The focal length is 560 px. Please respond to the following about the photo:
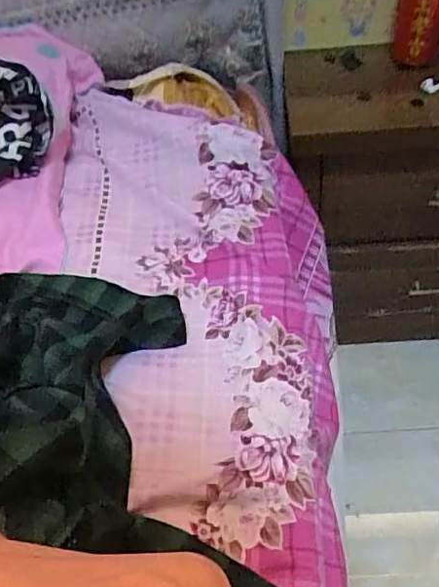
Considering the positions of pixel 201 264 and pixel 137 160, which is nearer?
pixel 201 264

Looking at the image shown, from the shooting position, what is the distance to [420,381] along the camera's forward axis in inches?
37.40

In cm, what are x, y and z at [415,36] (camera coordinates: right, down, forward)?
(24.4, -31.7, 71.0)

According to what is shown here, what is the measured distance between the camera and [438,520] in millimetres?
821

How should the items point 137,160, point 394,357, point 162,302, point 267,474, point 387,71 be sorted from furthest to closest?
1. point 394,357
2. point 387,71
3. point 137,160
4. point 162,302
5. point 267,474

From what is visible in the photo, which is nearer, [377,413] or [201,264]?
[201,264]

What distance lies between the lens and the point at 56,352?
1.602 ft

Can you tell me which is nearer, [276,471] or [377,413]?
[276,471]

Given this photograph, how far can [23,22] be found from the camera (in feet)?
2.483

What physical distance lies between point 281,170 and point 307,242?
3.48 inches

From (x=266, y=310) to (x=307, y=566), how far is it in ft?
0.772

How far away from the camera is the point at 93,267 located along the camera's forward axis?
57.3cm

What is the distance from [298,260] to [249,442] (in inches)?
10.69

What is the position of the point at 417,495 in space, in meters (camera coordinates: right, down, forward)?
(0.318, 0.325, 0.851)

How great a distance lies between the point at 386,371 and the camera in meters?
0.970

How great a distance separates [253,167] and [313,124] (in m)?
0.139

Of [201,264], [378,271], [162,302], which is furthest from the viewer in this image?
[378,271]

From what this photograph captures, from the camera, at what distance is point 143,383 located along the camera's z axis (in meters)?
0.494

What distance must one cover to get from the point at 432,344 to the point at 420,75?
0.499m

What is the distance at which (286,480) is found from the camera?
1.452 feet

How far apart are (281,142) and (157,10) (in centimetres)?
22.8

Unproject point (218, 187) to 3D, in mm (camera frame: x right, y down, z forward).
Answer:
(0, -115, 629)

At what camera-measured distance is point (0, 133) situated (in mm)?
609
